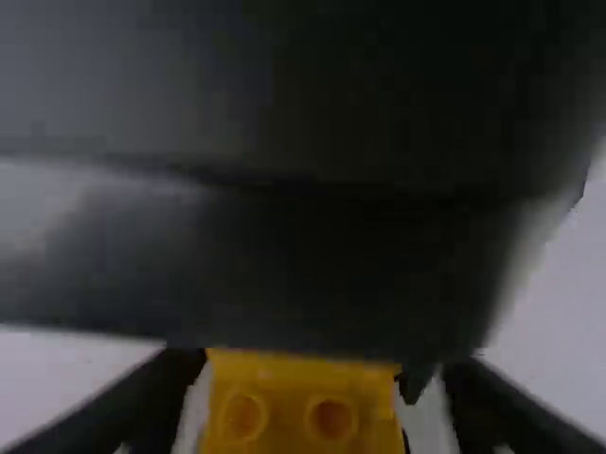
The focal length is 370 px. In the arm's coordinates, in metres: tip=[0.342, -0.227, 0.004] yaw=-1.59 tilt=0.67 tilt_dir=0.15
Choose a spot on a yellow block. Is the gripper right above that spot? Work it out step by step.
Yellow block: pixel (278, 404)
Going straight down, the gripper lands at: (313, 364)
Error right in the image ≈ -0.007 m
Error up in the image ≈ -0.008 m
Image right, in the arm's axes = (cos(yaw), sin(yaw)) = (cos(-1.59), sin(-1.59)) = (-0.019, -1.000)
Image up, in the arm's axes = (-sin(yaw), cos(yaw)) = (1.000, -0.019)
Move = error right · image right + error up · image up = -0.007 · (-0.019, -1.000) + (-0.008) · (1.000, -0.019) = (-0.008, 0.007) m
Target = tip + move = (0.342, -0.227) + (-0.008, 0.007) = (0.334, -0.220) m
Length of the move = √((-0.008)² + 0.007²) = 0.011 m
Lined up (within 0.02 m)? 0.011 < 0.02, so yes
